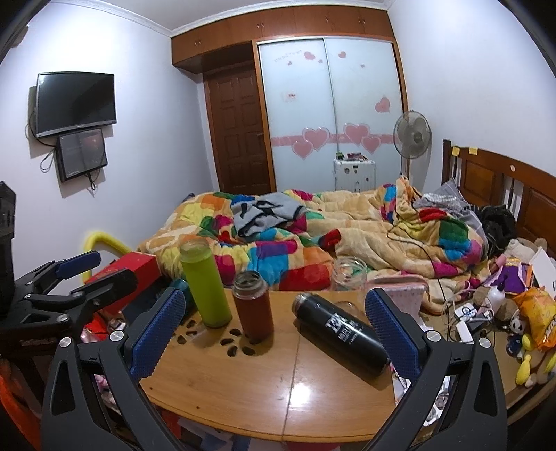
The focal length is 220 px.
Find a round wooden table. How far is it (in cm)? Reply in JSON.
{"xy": [263, 388], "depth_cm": 26.6}
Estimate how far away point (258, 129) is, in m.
2.659
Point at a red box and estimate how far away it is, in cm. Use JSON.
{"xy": [142, 267], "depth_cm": 65.2}
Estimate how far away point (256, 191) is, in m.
3.034
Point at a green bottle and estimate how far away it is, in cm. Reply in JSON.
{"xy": [205, 284], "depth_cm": 35.8}
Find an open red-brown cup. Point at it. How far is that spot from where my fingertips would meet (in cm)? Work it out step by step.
Where the fingertips would meet: pixel (274, 289), depth ≈ 12.9 cm
Open red-brown cup: pixel (253, 305), depth ≈ 33.0 cm
Ahead = object depth - fingertip depth = 33.0 - 12.9 = 20.1 cm
Right of the fingertips ≈ -3.2 cm
Down from the fingertips ≈ 8.4 cm
Straight-line distance = √(ahead² + right² + down²) = √(20.1² + (-3.2)² + 8.4²) = 22.0 cm
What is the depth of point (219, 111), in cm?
262.7
